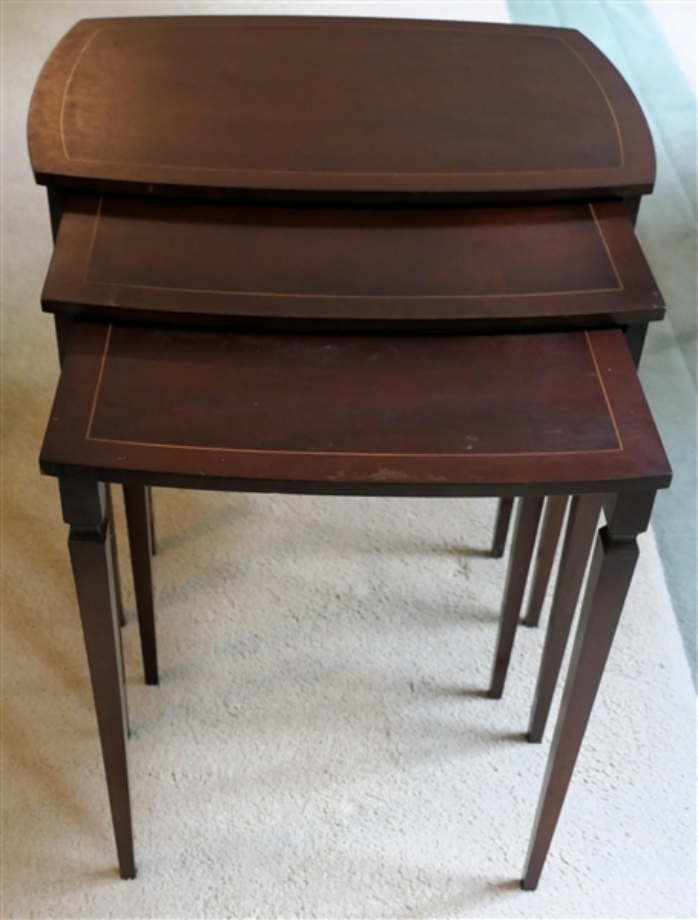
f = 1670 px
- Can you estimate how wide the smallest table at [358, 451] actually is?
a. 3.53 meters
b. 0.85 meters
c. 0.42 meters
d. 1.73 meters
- c
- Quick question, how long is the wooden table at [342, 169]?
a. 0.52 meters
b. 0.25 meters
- a
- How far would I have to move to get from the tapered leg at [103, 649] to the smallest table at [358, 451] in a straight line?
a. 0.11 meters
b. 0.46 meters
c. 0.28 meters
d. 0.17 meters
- c
